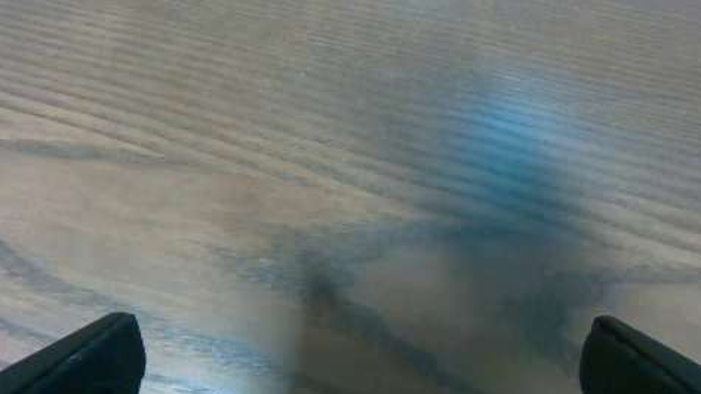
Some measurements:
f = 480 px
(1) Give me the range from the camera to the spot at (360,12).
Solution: 0.248 m.
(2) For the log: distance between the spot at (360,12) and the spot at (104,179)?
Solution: 0.149 m.
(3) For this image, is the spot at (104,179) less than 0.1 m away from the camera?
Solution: No.
